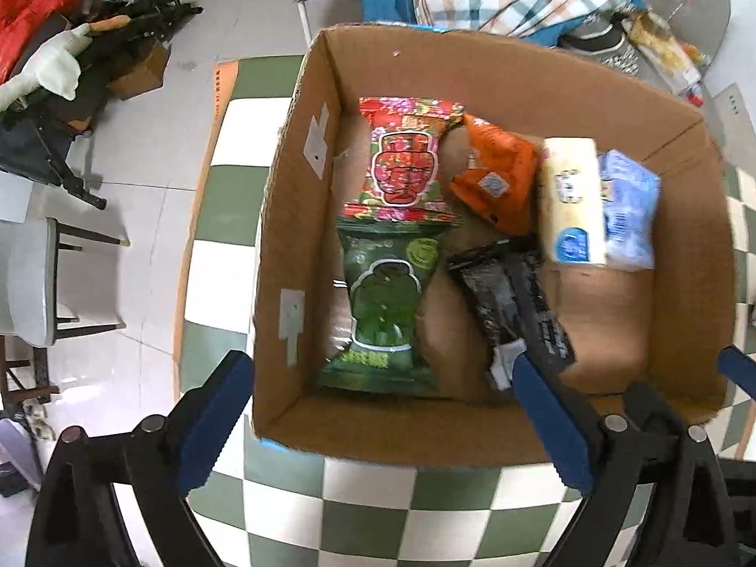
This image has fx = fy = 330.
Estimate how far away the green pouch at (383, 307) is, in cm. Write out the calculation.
True size ≈ 12.0 cm
Edge pixels: (375, 392), (393, 221)
Size in pixels = sqrt((393 - 375)^2 + (392 - 221)^2) = 172 px
Depth = focal length * true size / size in pixels = 330 * 12.0 / 172 = 23.0 cm
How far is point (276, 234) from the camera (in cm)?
17.8
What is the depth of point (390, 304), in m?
0.211
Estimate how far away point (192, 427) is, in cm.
6.6
